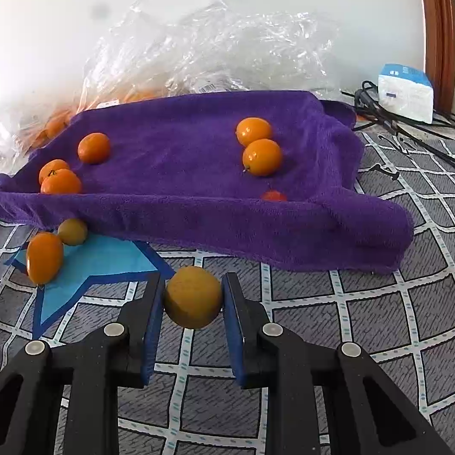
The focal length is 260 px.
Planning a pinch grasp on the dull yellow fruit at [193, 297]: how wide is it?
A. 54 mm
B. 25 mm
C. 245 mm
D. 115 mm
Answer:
B
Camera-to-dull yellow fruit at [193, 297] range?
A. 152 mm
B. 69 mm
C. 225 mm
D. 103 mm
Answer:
D
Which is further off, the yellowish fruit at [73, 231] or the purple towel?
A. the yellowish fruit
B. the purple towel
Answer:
B
